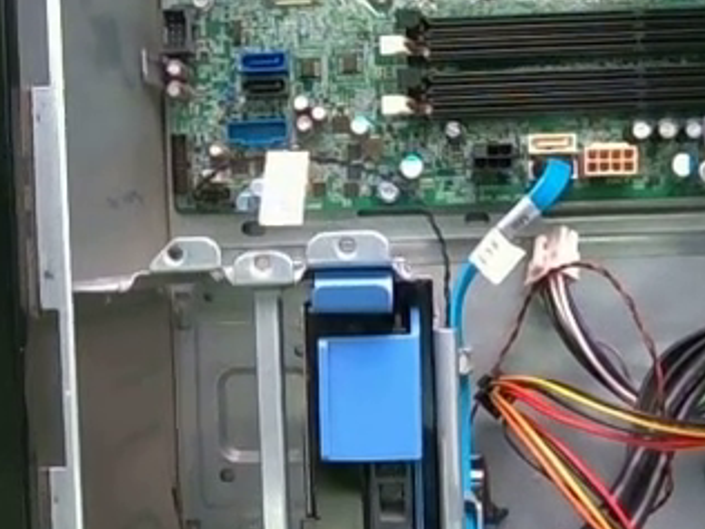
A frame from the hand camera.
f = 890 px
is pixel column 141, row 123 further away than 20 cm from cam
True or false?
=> true
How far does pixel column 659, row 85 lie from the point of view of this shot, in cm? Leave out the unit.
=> 30.9
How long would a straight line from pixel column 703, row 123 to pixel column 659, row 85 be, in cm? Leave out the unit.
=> 2.1
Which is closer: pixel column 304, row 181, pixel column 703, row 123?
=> pixel column 304, row 181
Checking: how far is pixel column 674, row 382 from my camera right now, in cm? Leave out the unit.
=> 28.0
